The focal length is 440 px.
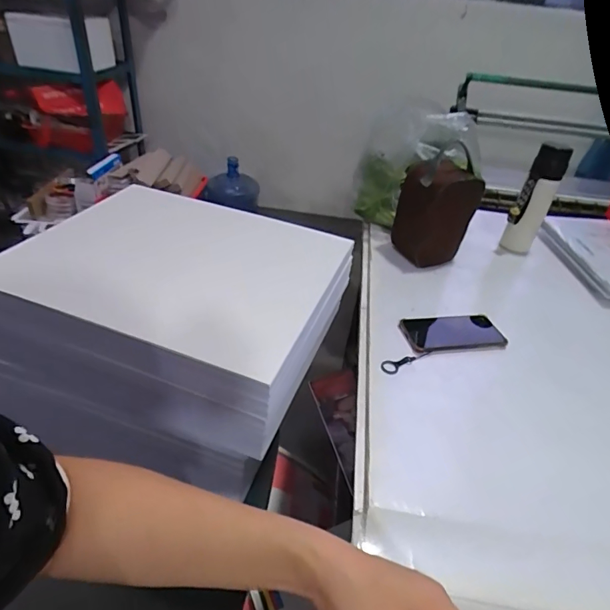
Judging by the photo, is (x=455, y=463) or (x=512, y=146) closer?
(x=455, y=463)

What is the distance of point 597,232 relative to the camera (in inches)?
40.77

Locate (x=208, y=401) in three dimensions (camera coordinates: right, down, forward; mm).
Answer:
(-109, 110, 495)

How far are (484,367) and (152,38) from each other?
205.8 cm

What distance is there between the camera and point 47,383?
627mm

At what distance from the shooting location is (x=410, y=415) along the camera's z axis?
0.670m

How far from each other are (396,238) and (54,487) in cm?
81.5

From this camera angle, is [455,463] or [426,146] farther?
[426,146]

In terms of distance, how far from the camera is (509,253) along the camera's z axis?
3.446ft

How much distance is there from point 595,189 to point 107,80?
2253 mm

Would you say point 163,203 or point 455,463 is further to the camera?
point 163,203

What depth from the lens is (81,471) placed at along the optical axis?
333 mm

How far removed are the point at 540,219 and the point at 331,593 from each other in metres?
0.956

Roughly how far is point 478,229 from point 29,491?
3.612ft

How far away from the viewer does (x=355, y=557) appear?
309 mm

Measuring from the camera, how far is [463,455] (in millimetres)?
670

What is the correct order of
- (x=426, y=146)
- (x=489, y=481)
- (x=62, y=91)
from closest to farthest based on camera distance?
(x=489, y=481), (x=426, y=146), (x=62, y=91)

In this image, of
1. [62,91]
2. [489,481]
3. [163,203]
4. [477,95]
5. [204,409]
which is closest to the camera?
[204,409]

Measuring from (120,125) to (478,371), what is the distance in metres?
2.221

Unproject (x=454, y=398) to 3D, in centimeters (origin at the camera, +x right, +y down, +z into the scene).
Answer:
(23.4, 14.7, 68.6)

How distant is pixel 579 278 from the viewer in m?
0.923

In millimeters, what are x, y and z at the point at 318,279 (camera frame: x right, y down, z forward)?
(25, -47, 802)

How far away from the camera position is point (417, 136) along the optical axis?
947mm
